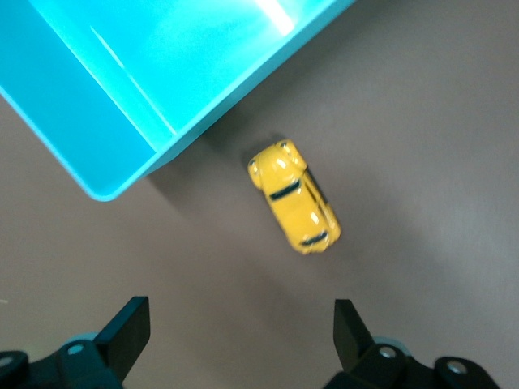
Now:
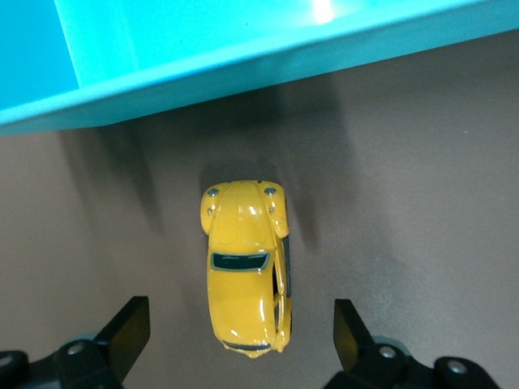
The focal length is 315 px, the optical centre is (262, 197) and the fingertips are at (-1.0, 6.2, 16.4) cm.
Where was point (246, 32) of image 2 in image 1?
[233, 66]
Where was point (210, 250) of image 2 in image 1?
[266, 195]
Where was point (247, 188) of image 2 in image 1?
[270, 150]
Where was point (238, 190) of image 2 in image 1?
[266, 154]
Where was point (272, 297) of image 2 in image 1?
[314, 204]
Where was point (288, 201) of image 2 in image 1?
[297, 145]
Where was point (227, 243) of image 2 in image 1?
[274, 185]
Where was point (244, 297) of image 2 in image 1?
[298, 211]
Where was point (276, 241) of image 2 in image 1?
[301, 171]
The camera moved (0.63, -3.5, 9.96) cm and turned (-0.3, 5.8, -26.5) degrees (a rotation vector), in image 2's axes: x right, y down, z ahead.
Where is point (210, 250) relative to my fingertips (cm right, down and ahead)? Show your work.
Same point in image 1: (266, 195)
Lens distortion: small
Corrected for the turn = (266, 195) rotated by (0.3, -5.8, 26.5) degrees = (236, 188)
Parallax in y = 188 - 250 = -62 px
Pixels from centre = 188 - 197 = -9 px
Depth = (focal length · move down - pixels from centre · move ahead) / parallax = (315 · (-3.5) - (-9) · 9.96) / (-62) = (-1102.5 - (-89.64)) / (-62) = -1012.86 / (-62) = 16.3 cm
Right of the camera = (x - centre x) · depth / focal length = (210 - 262) · 16.3 / 315 = -2.7 cm
Down from the camera = (y - centre y) · depth / focal length = (250 - 197) · 16.3 / 315 = 2.7 cm
Offset = (right, down, depth) - fingertips = (-2.7, 2.7, 16.3) - (-1.0, 6.2, 16.4) = (-1.7, -3.5, -0.1) cm
If I closed now, would that point be between the fingertips? no
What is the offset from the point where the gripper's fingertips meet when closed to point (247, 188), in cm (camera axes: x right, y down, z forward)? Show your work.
Same point in image 1: (270, 150)
Lens distortion: small
Corrected for the turn = (270, 150) rotated by (0.3, -5.8, 26.5) degrees = (260, 150)
Parallax in y = 150 - 188 = -38 px
Pixels from centre = 150 - 197 = -47 px
Depth = (focal length · move down - pixels from centre · move ahead) / parallax = (315 · (-3.5) - (-47) · 9.96) / (-38) = (-1102.5 - (-468.12)) / (-38) = -634.38 / (-38) = 16.7 cm
Right of the camera = (x - centre x) · depth / focal length = (247 - 262) · 16.7 / 315 = -0.8 cm
Down from the camera = (y - centre y) · depth / focal length = (188 - 197) · 16.7 / 315 = -0.5 cm
Offset = (right, down, depth) - fingertips = (-0.8, -0.5, 16.7) - (-1.0, 6.2, 16.4) = (0.2, -6.7, 0.3) cm
If I closed now, would that point be between the fingertips? no
